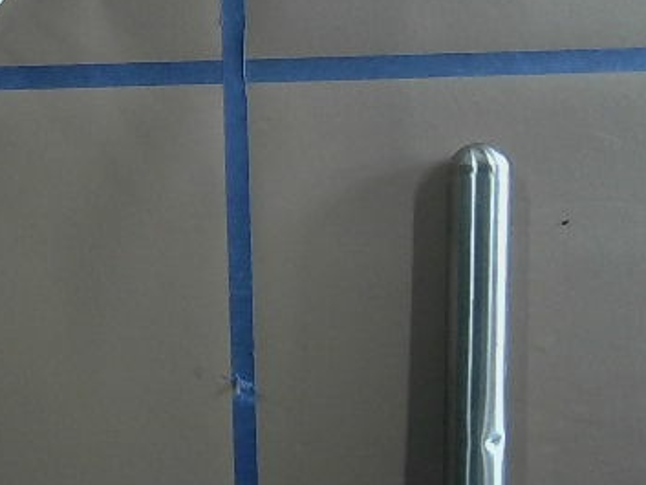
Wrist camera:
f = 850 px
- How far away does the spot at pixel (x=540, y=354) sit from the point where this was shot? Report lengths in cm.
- 37.5 cm
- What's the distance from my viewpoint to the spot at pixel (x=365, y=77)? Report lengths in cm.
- 35.1 cm
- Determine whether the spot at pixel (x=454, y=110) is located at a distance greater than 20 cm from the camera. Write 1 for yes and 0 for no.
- 1
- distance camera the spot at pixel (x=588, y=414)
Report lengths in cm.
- 38.0 cm
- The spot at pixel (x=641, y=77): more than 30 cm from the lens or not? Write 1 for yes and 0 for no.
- 1
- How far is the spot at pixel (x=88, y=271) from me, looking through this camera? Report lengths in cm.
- 34.7 cm
